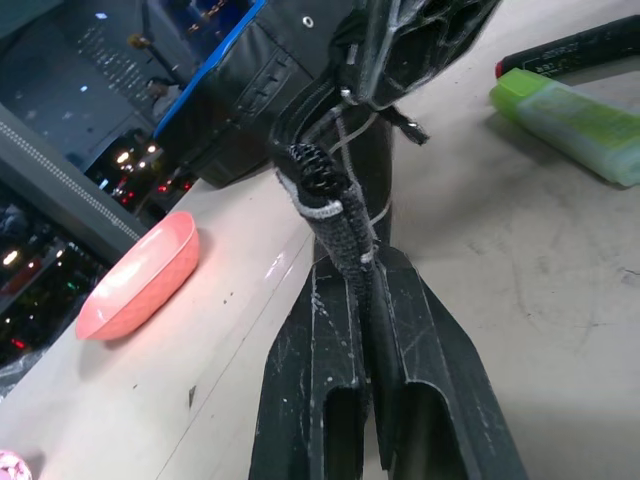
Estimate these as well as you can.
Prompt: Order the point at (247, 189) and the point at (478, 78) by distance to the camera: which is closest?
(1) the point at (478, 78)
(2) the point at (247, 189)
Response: 1

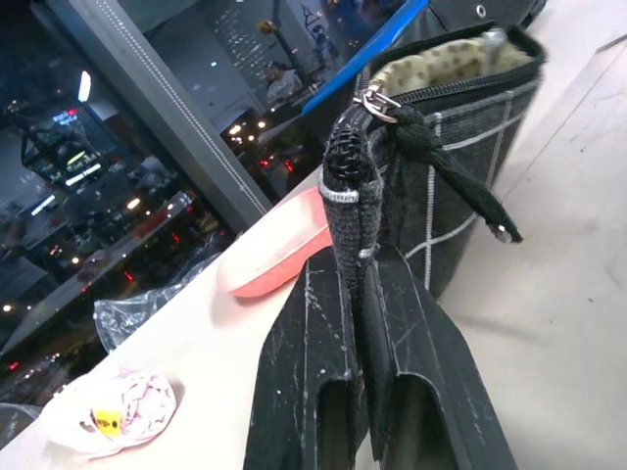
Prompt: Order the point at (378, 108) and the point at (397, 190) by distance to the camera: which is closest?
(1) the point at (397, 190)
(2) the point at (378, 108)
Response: 2

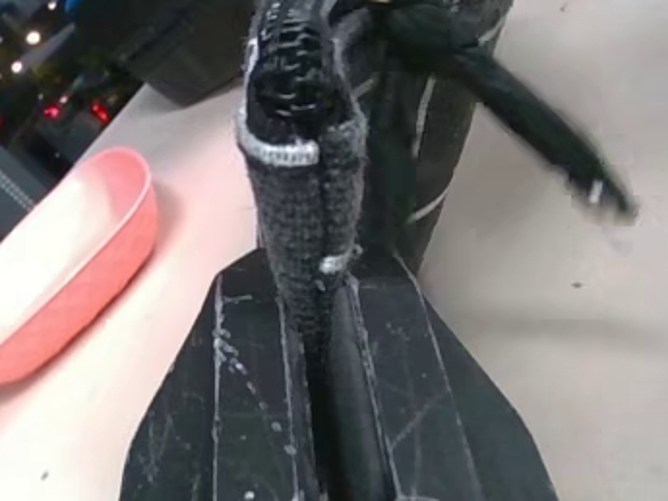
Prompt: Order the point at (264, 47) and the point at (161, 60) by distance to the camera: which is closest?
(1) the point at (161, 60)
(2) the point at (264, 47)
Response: 2

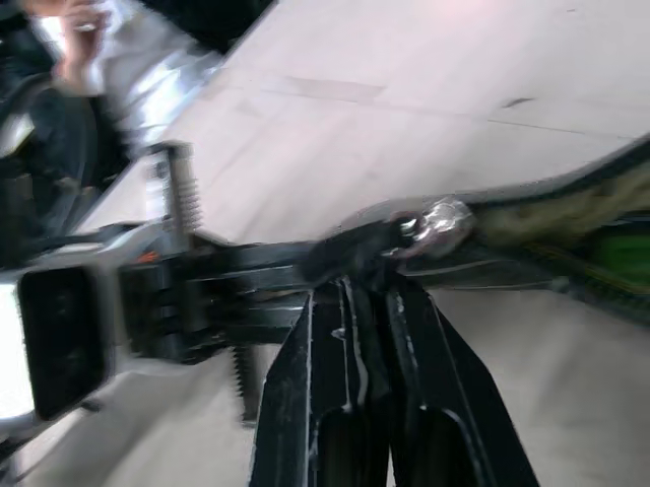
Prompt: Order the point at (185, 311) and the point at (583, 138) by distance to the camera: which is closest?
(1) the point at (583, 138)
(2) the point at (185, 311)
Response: 2

